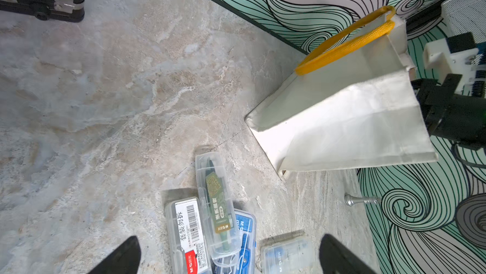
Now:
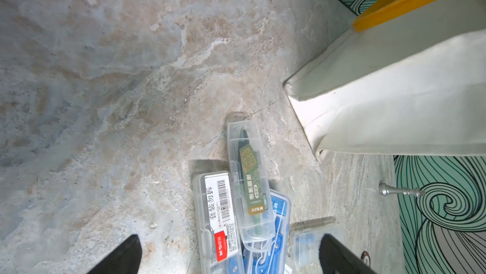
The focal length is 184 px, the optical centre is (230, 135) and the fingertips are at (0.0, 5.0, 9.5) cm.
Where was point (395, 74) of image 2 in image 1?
[326, 107]
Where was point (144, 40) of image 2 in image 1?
[121, 95]
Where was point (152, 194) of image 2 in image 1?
[128, 223]
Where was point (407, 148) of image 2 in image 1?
[342, 163]
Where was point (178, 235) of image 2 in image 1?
[153, 259]
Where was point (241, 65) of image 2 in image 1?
[206, 106]
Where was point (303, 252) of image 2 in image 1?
[274, 266]
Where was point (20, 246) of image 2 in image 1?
out of view
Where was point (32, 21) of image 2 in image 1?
[29, 92]
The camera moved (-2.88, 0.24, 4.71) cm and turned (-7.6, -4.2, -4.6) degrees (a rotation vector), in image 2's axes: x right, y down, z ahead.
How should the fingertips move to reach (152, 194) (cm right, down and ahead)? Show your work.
Same point in image 1: (128, 223)
Lens distortion: small
With the camera's turn undone = (128, 223) rotated by (7.6, 4.2, 4.6) degrees = (144, 185)
Disparity in y = 185 - 194 = -9 px, too small to triangulate
Depth by eye: about 17.9 cm
Right of the camera: about -7.6 cm
Down from the camera: about 5.3 cm
Offset = (right, down, depth) - fingertips = (-7.6, 5.3, 17.9) - (0.0, 5.0, 9.5) = (-7.6, 0.3, 8.4) cm
Between the fingers? no
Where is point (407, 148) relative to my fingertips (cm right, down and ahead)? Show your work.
Same point in image 1: (342, 163)
Lens distortion: small
With the camera's turn undone = (342, 163) rotated by (7.6, 4.2, 4.6) degrees = (358, 149)
Disparity in x = 358 - 407 = -49 px
Pixels from centre = 358 - 230 = 128 px
Depth = (focal length * move right - pixels from centre * move ahead) / disparity = (184 * (-2.88) - 128 * 4.71) / (-49) = (-529.92 - 602.88) / (-49) = -1132.8 / (-49) = 23.1 cm
Right of the camera: about 22.4 cm
Down from the camera: about 1.4 cm
Offset = (right, down, depth) - fingertips = (22.4, 1.4, 23.1) - (0.0, 5.0, 9.5) = (22.4, -3.6, 13.6) cm
Between the fingers? no
